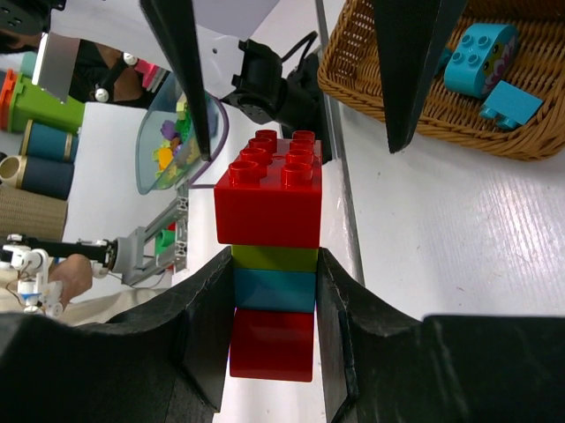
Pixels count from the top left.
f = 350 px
In a selfie-style mirrored version of this photo, is the teal lego located at x=485, y=52 on the right side? no
If someone blew on the teal lego located at x=485, y=52 from the side facing the middle of the photo, which way would it drift in the image, left or right? right
